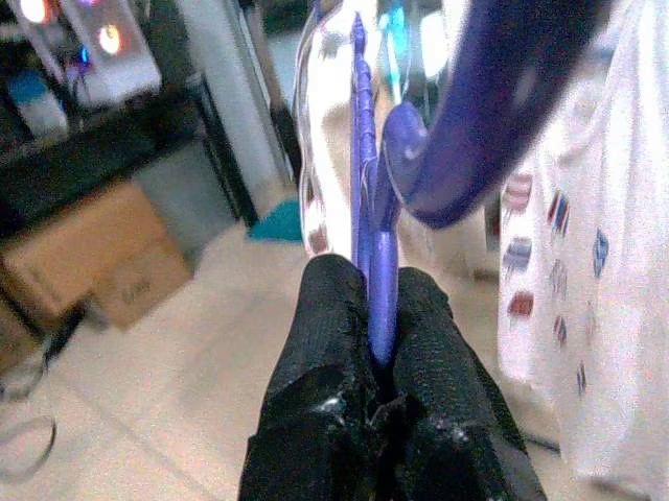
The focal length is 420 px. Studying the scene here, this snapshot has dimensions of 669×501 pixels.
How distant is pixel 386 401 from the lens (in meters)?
0.064

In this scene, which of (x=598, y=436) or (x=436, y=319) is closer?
(x=436, y=319)

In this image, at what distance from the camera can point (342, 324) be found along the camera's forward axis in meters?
0.067

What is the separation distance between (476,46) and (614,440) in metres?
0.600

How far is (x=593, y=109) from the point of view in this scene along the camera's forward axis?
37.2 cm

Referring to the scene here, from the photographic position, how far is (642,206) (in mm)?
352

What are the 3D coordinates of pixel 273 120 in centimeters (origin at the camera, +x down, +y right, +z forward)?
(-17.2, -8.4, 57.8)

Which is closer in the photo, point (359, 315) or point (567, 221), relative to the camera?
point (359, 315)

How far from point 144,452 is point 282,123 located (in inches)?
36.26

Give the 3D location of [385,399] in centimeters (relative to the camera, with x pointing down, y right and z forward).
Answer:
(2.3, 0.8, 6.5)

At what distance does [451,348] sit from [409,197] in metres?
0.024

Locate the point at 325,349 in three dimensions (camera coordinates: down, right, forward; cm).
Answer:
(1.5, -0.1, 6.3)

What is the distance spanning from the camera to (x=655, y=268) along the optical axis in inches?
14.20

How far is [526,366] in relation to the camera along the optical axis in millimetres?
676

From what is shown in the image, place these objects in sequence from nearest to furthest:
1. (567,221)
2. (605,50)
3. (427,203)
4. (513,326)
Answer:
1. (427,203)
2. (605,50)
3. (567,221)
4. (513,326)

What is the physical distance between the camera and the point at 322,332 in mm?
66

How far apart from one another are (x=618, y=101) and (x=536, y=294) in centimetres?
31.3

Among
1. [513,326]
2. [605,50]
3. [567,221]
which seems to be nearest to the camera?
[605,50]

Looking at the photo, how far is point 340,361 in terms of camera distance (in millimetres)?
61

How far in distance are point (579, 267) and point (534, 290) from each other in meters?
0.131

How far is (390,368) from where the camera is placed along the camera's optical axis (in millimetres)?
68

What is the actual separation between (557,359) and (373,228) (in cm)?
60.5

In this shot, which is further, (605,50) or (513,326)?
(513,326)
